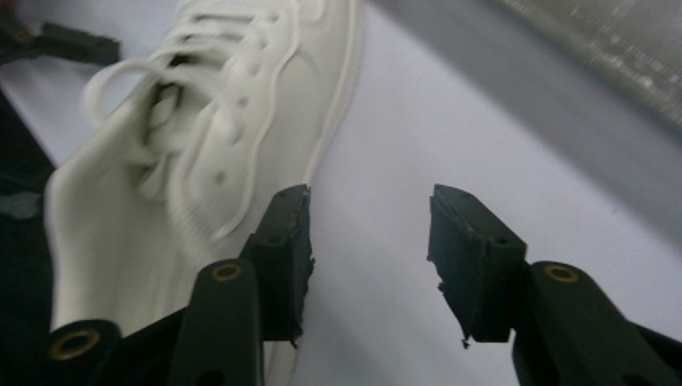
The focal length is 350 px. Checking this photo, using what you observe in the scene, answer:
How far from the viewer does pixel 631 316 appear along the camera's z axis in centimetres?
16.7

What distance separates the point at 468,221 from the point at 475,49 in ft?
0.514

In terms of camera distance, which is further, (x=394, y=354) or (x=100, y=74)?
(x=100, y=74)

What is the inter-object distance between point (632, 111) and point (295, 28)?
0.617ft

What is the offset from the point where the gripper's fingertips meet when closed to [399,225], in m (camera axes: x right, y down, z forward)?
(0.024, 0.012, 0.079)

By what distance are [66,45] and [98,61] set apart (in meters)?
0.017

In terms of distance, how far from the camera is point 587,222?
0.579 feet

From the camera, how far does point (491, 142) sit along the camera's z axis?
0.191 meters

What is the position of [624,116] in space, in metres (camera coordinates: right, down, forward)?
(0.149, -0.040, 0.182)

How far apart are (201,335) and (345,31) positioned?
201 millimetres

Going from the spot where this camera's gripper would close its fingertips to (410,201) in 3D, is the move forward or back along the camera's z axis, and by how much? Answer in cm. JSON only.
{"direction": "forward", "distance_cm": 8.0}

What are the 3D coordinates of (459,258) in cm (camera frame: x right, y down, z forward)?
(2.9, 1.6, 8.4)

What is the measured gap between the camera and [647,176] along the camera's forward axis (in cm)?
17.6

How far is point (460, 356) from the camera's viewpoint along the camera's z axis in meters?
0.176

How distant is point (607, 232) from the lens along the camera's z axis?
174mm

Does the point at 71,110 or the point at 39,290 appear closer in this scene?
the point at 71,110

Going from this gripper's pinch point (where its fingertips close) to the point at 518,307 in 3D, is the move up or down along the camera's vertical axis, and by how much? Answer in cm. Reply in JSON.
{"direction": "down", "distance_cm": 1.8}

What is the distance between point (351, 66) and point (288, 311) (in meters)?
0.170

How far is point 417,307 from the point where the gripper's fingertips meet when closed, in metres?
0.094

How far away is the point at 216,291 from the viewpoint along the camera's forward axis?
0.065 meters

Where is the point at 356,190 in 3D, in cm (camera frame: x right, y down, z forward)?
(0.9, -0.1, 19.9)

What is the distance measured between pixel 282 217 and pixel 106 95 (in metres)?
0.222

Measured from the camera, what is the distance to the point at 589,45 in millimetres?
187

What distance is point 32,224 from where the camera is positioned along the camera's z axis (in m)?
0.287

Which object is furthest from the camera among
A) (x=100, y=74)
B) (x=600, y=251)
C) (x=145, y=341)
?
(x=100, y=74)

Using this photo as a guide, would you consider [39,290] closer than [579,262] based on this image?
No

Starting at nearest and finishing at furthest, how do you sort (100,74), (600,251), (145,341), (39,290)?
1. (145,341)
2. (600,251)
3. (100,74)
4. (39,290)
